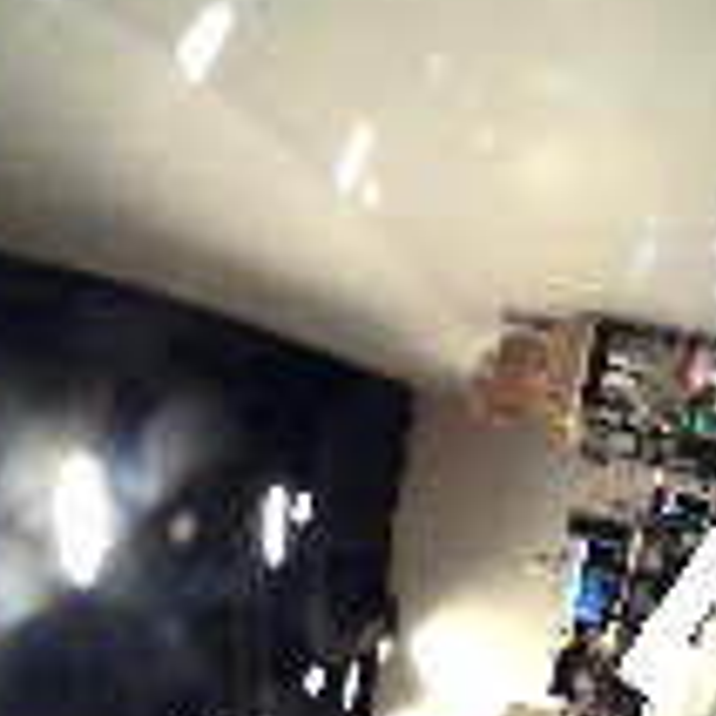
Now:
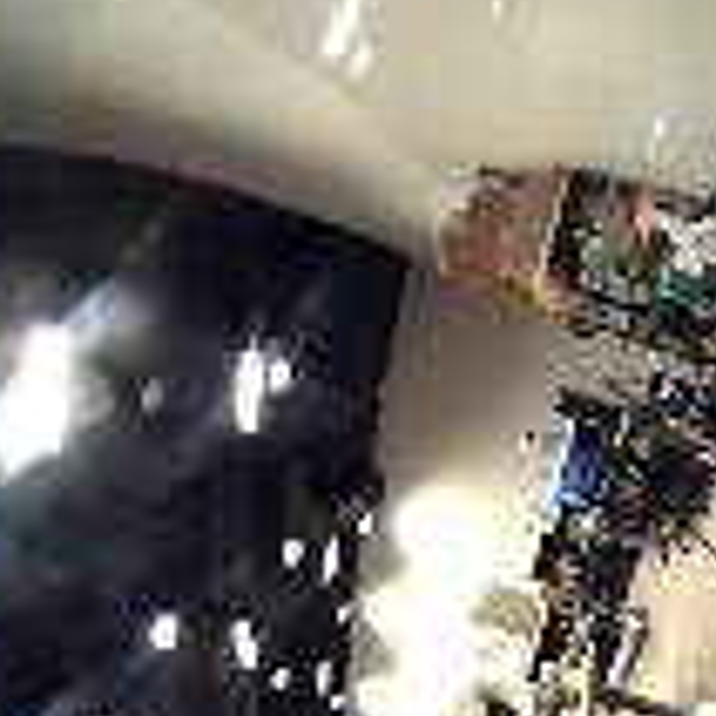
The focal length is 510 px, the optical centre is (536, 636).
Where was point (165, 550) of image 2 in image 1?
[194, 674]
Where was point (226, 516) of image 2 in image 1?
[251, 642]
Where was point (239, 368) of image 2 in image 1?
[265, 496]
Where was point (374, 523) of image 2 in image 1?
[392, 647]
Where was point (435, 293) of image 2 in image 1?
[450, 430]
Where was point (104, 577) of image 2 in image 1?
[135, 696]
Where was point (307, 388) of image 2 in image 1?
[327, 516]
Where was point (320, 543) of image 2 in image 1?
[341, 669]
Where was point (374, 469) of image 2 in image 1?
[390, 593]
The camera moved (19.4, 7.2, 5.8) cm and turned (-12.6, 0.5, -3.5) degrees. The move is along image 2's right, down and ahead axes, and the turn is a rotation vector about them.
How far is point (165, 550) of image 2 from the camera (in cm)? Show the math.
Same point in image 1: (194, 674)
Lens distortion: too large to triangulate
Estimated depth ≈ 349.2 cm
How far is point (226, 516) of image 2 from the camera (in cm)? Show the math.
Same point in image 1: (251, 642)
Lens distortion: too large to triangulate
Estimated depth ≈ 409.4 cm
